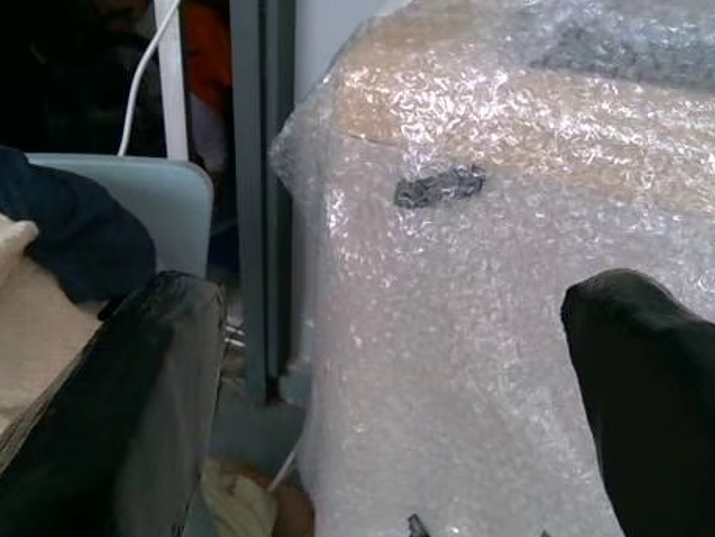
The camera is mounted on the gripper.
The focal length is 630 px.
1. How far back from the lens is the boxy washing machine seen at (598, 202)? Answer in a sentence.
The distance between the lens and the boxy washing machine seen at (598, 202) is 316 mm.
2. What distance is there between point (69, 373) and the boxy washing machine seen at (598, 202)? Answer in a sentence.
The direct distance between point (69, 373) and the boxy washing machine seen at (598, 202) works out to 292 mm.
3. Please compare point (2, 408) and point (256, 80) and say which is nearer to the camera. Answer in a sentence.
The nearer to the camera, of point (2, 408) and point (256, 80), is point (2, 408).
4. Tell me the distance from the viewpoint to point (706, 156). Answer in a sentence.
Point (706, 156) appears at a camera distance of 292 mm.
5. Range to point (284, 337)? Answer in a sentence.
From the viewpoint of this photo, point (284, 337) is 1152 mm away.
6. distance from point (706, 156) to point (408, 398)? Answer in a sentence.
The segment joining point (706, 156) and point (408, 398) has a length of 220 mm.
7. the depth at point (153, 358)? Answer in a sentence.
Looking through the camera, point (153, 358) is about 72 mm away.
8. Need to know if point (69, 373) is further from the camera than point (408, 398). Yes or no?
No.
